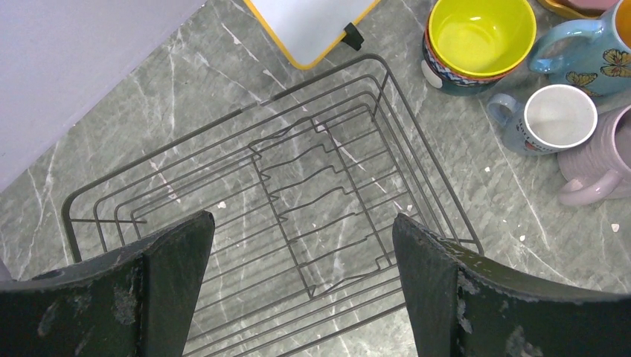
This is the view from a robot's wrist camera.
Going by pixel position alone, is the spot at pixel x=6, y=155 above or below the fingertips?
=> above
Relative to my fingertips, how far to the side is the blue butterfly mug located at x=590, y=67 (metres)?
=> right: 0.305 m
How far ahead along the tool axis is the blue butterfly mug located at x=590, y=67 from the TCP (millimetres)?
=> 237 mm
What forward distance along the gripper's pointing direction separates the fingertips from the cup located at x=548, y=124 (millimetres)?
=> 219 mm
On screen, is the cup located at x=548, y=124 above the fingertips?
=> yes
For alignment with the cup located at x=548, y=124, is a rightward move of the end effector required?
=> yes
